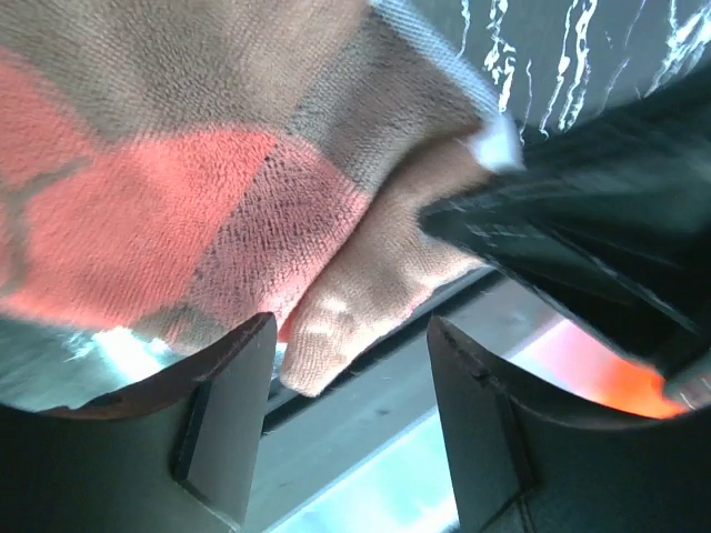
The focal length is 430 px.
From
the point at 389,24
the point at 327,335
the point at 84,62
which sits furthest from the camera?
the point at 327,335

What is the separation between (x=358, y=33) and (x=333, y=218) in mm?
57

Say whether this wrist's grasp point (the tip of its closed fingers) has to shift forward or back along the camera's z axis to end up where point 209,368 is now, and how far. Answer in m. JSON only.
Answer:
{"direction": "back", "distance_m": 0.056}

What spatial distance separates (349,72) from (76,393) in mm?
154

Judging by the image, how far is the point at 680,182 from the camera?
0.282 ft

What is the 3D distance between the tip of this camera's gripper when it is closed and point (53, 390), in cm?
11.3

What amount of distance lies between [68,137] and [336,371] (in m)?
0.127

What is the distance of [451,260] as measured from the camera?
154 millimetres

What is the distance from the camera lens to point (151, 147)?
4.59 inches

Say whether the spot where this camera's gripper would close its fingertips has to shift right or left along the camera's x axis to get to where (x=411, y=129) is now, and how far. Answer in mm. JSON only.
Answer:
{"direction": "right", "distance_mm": 19}

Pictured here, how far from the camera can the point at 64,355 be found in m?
0.152

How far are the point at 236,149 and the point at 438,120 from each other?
2.44 inches

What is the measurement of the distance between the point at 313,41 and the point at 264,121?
2.6cm

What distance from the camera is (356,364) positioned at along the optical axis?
27.0 centimetres

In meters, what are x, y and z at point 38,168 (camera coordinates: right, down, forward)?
(-0.079, -0.025, 0.106)

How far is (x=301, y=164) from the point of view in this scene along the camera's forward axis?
14.0 cm

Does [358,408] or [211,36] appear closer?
[211,36]

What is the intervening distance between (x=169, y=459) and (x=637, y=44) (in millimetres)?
293

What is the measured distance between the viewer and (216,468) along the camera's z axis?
8.7 cm

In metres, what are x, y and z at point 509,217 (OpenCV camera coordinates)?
(0.044, -0.015, 0.124)

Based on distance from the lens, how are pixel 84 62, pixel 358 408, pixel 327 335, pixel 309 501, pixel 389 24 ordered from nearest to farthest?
pixel 84 62 < pixel 389 24 < pixel 327 335 < pixel 358 408 < pixel 309 501

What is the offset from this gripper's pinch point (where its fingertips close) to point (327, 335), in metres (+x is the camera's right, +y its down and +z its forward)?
(-0.010, 0.007, 0.024)

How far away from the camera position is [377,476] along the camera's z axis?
1.282ft

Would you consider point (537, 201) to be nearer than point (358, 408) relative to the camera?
Yes

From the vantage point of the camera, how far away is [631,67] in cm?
24.6

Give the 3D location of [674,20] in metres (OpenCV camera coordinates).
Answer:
(0.180, -0.142, 0.243)

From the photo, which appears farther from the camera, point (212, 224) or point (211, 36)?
point (212, 224)
